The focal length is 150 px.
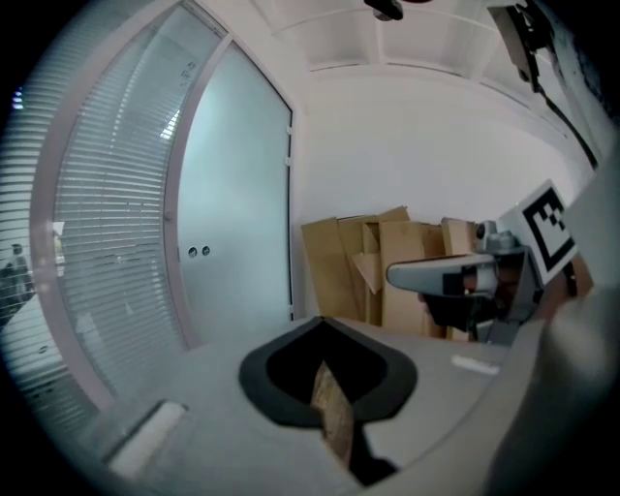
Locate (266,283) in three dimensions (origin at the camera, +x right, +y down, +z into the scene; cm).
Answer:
(-31.8, 25.4, 93.2)

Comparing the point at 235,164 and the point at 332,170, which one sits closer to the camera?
the point at 235,164

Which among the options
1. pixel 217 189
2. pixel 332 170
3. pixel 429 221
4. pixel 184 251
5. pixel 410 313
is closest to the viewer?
pixel 184 251

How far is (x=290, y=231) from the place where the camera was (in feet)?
3.899

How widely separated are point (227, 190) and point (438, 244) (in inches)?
53.65

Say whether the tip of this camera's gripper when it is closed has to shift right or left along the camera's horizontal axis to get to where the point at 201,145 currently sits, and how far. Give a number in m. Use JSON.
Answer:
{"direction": "left", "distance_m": 0.491}

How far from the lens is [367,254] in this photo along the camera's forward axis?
3.134 ft

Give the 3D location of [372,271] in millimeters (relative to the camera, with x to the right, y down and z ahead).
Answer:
(376, 171, 904)

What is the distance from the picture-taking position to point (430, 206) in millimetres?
1018

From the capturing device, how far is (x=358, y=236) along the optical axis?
1.041 meters

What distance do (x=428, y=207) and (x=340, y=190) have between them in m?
0.782

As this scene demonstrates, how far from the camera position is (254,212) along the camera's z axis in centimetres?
82.0

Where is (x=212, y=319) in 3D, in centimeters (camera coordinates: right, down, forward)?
(-45.8, 33.2, 53.8)

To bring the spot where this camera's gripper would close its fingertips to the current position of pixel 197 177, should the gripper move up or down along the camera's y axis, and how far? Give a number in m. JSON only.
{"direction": "up", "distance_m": 0.331}

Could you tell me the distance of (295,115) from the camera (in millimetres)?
1166

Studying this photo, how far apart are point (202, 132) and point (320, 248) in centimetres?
99.4

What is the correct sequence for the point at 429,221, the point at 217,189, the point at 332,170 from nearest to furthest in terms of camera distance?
1. the point at 217,189
2. the point at 429,221
3. the point at 332,170

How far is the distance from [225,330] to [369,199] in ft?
4.472

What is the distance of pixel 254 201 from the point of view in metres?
0.815

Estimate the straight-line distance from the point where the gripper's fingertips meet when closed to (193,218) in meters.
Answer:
0.632

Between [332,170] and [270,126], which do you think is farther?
[332,170]

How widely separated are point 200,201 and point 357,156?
4.225ft

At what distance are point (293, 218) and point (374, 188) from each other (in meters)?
0.750

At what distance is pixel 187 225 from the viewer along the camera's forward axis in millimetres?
455

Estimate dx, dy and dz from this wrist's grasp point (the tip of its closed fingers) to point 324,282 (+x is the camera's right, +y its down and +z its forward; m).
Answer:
(0.063, 0.224, 0.960)

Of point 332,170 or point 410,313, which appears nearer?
point 410,313

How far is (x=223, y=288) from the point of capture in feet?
2.015
